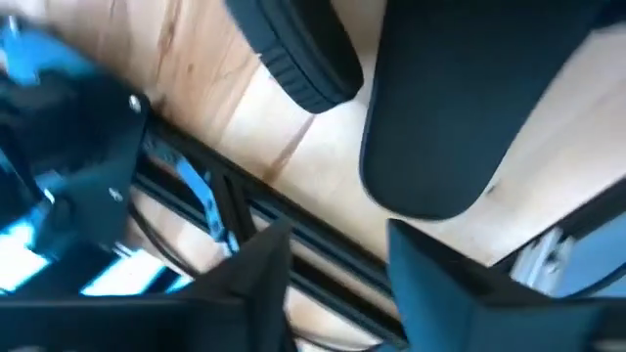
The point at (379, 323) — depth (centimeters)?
29.0 cm
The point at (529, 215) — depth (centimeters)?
22.7 cm
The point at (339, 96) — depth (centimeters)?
15.5 cm
